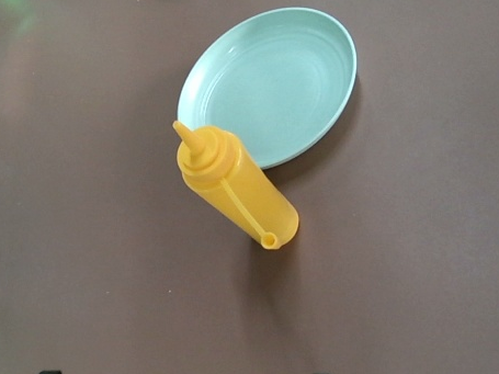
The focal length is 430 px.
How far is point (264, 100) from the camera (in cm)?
45.6
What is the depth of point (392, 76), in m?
0.401
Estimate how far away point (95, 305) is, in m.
0.470
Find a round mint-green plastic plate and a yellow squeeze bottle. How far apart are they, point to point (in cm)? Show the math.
Round mint-green plastic plate: pixel (273, 83), depth ~ 45.9 cm
Yellow squeeze bottle: pixel (217, 167), depth ~ 26.9 cm
Gap across the image ~ 13.2 cm
Depth gap = 45.9 - 26.9 = 19.0 cm
Straight-line distance = sqrt(gap across the image**2 + depth gap**2) = sqrt(13.2**2 + 19.0**2) = 23.1 cm
